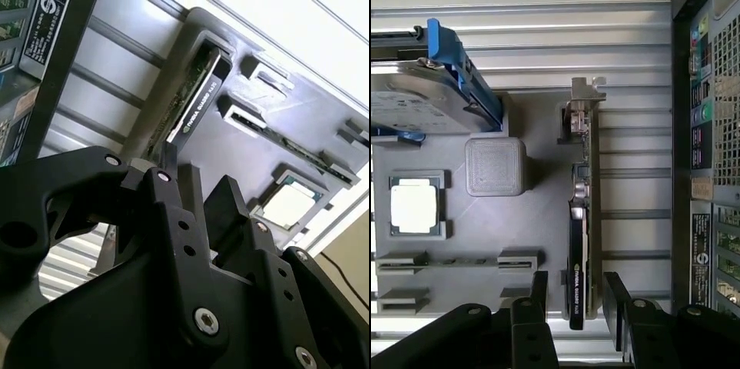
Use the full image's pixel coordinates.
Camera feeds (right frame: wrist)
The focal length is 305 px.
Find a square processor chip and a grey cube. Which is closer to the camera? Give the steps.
Square processor chip: at (415, 209), depth ≈ 27.4 cm
Grey cube: at (496, 165), depth ≈ 14.8 cm
Depths: 14.8 < 27.4
Answer: grey cube
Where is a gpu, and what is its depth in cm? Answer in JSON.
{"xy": [582, 208], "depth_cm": 21.5}
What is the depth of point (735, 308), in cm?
23.0
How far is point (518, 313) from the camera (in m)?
0.10
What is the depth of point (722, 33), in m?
0.21
